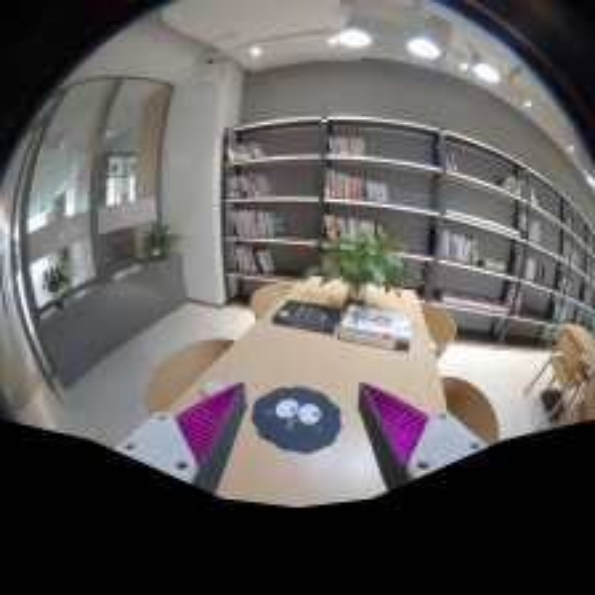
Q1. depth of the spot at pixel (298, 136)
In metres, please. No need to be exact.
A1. 2.05 metres

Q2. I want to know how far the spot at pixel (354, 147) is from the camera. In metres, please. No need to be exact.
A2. 1.80 metres

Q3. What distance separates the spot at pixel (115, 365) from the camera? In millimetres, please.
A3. 1582 millimetres

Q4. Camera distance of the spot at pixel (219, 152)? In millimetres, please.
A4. 2056 millimetres

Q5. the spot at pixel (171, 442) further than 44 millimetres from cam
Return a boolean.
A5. true

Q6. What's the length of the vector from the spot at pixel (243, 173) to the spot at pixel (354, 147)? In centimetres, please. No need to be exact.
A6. 131 centimetres

